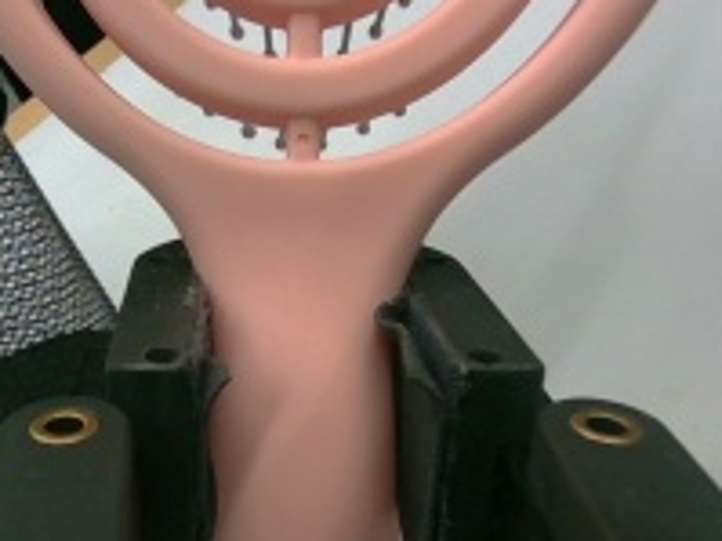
distance from camera to pixel 99,477? Use millimeters.
=> Around 59 millimetres
distance from camera to pixel 284,513? Use millimeters.
=> Around 83 millimetres
distance from camera to pixel 611,197? Use millimeters.
=> Around 248 millimetres
distance from camera to pixel 575,448? Use millimeters.
=> Around 70 millimetres
distance from camera to pixel 63,375? Use millimeters.
=> Around 188 millimetres
distance from camera to pixel 509,125? Use millimeters.
=> Around 83 millimetres
